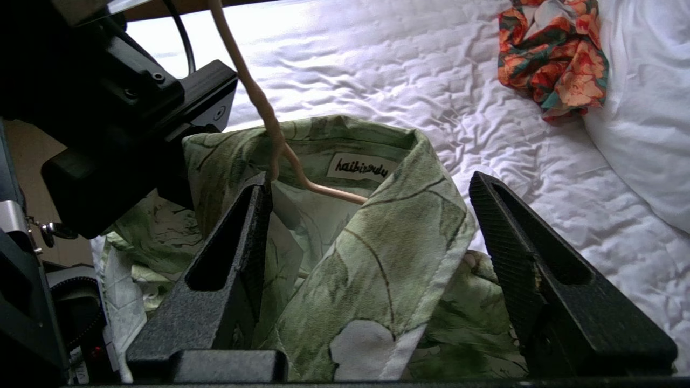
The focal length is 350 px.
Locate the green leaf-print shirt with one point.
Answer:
(366, 269)

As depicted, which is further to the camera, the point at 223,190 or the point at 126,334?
the point at 126,334

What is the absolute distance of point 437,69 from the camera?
83.8 cm

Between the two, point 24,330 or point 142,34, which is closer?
point 24,330

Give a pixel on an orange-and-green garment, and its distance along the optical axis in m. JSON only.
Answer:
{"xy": [556, 54], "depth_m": 0.785}

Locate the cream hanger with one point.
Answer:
(269, 123)

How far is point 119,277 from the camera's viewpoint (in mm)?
528

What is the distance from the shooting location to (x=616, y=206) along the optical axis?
2.446 ft

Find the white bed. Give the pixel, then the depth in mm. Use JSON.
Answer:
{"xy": [404, 70], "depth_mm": 818}

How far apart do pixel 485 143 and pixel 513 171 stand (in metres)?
0.087

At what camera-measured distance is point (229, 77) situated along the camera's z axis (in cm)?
20.1

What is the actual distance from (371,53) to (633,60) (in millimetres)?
577

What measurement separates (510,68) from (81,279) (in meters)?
1.121

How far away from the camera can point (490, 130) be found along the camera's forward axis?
786 mm

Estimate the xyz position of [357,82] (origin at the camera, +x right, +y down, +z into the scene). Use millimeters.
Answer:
(23, -255, 778)

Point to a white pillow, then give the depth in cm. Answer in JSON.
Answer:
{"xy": [646, 108], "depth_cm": 71.9}

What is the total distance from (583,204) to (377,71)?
536 millimetres

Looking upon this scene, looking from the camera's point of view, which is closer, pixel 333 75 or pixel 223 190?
pixel 223 190

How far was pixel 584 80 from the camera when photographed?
77.0 centimetres

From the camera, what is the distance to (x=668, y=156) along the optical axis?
69.9 cm

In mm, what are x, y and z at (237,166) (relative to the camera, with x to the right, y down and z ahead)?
(-47, -13, 148)

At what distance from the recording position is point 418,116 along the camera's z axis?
0.763m
